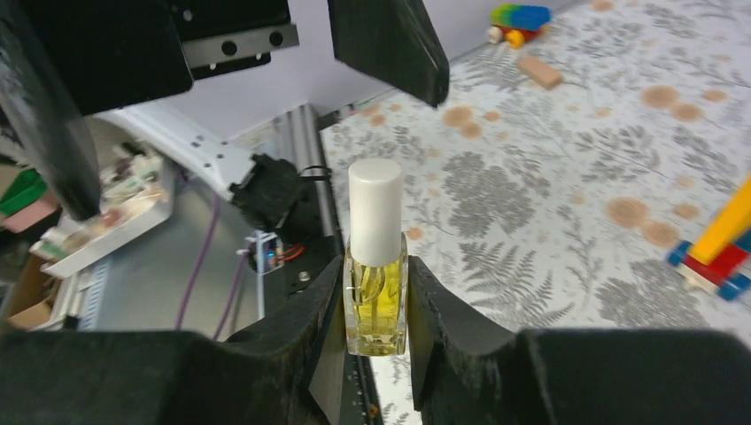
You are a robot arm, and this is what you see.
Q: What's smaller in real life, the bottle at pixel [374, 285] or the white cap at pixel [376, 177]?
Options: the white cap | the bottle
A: the white cap
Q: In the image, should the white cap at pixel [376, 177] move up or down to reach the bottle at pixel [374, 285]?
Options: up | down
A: down
